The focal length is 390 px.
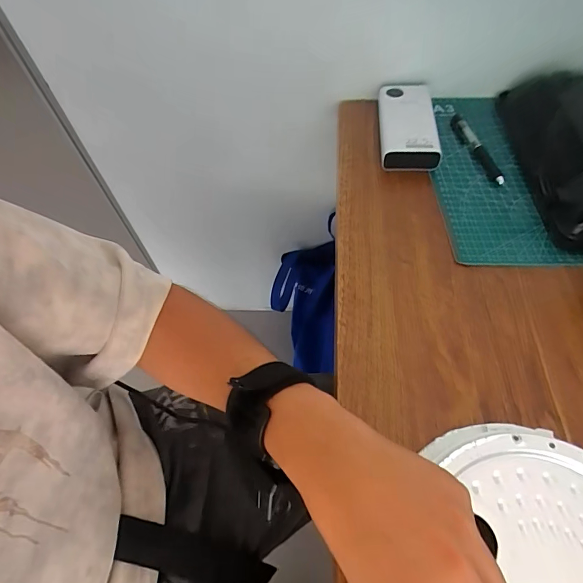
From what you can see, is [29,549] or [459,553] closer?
[459,553]

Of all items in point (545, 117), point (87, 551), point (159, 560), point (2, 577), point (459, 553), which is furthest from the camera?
point (545, 117)

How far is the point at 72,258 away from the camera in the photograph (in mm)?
282

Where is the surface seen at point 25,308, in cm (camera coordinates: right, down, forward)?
(-16.4, 1.0, 24.0)

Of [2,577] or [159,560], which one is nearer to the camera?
[2,577]

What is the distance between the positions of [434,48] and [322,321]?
511mm

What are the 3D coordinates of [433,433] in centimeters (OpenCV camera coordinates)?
(10.8, 10.8, 29.7)

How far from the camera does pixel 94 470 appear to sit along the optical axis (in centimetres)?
31.2

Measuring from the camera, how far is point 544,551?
0.804 feet

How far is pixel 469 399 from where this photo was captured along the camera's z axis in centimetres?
31.3

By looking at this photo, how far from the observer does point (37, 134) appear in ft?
2.152

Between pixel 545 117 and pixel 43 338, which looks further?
pixel 545 117

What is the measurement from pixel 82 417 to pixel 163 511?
12.6cm

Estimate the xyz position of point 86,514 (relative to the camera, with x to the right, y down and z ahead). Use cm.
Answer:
(-15.7, 17.0, 29.8)

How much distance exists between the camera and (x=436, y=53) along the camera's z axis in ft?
1.920

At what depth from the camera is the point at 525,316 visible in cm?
35.4

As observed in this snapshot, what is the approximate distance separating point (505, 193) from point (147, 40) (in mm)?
432

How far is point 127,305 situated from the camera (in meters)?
0.297

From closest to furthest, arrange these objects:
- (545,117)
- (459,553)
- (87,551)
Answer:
(459,553) < (87,551) < (545,117)

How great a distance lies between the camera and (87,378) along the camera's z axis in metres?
0.329

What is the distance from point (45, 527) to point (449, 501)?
260mm

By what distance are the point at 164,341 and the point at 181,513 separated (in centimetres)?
17.5

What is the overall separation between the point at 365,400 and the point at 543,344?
0.169 m
